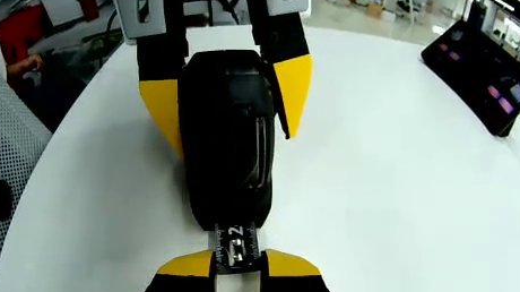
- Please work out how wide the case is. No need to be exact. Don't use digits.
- two inches
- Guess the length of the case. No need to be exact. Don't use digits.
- four inches
